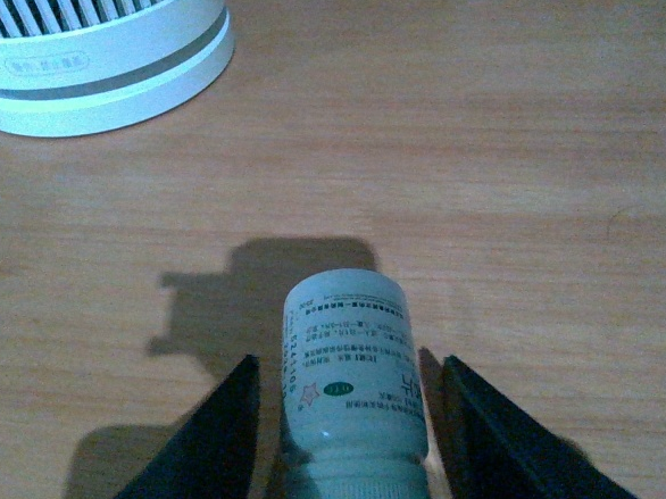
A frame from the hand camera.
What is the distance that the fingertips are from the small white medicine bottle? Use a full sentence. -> The gap between the jaw tips and the small white medicine bottle is about 0.8 in.
